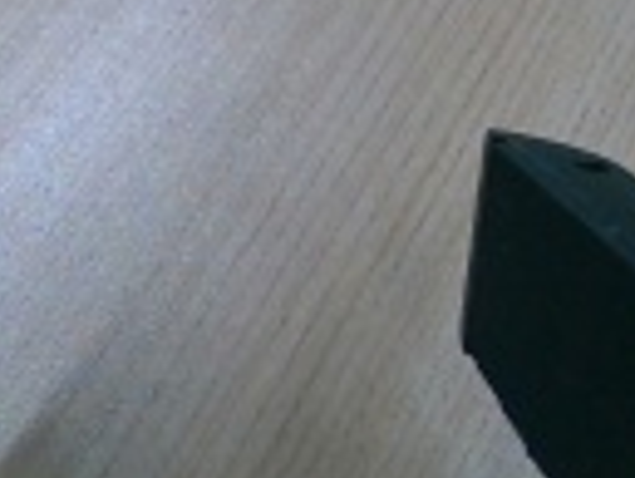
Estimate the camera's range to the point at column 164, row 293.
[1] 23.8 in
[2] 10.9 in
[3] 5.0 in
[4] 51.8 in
3
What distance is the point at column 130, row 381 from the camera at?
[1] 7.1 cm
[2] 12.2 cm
2
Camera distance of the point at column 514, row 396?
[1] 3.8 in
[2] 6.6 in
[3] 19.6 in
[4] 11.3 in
1
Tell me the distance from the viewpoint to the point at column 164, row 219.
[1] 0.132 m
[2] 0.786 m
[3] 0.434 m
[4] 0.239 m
1
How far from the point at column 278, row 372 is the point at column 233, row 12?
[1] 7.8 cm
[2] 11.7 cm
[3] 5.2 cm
3
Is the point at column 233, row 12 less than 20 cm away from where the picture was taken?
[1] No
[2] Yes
2
